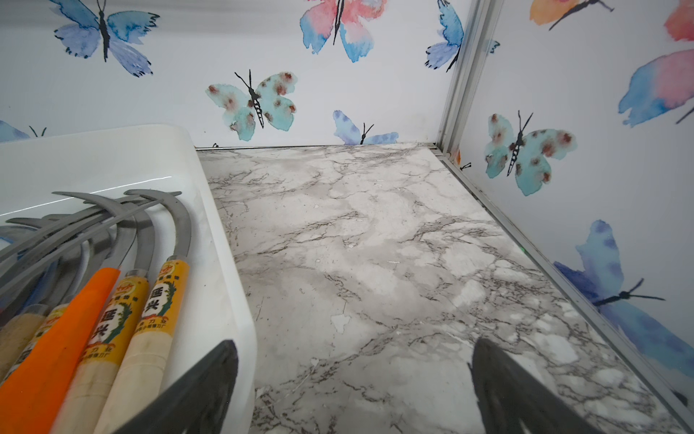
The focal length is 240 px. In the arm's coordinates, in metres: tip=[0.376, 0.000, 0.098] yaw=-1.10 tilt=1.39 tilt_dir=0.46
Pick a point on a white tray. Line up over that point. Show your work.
White tray: at (107, 161)
Spot straight below the gripper: (340, 429)
Gap right in the picture ≈ -0.278 m
Gap up in the picture ≈ 0.210 m
Picture right, in the arm's axes = (cos(yaw), sin(yaw)) = (cos(-1.10), sin(-1.10)) = (0.454, -0.891)
Picture up, in the arm's axes = (-sin(yaw), cos(yaw)) = (0.891, 0.454)
Move = gap right × picture right + gap up × picture up = -0.278 × (0.454, -0.891) + 0.210 × (0.891, 0.454) = (0.061, 0.343) m
Target = tip + move = (0.376, 0.000) + (0.061, 0.343) = (0.437, 0.343) m
Length of the move = √(0.061² + 0.343²) = 0.348 m
Lined up already (within 0.02 m)? 0.348 ≥ 0.02, so no
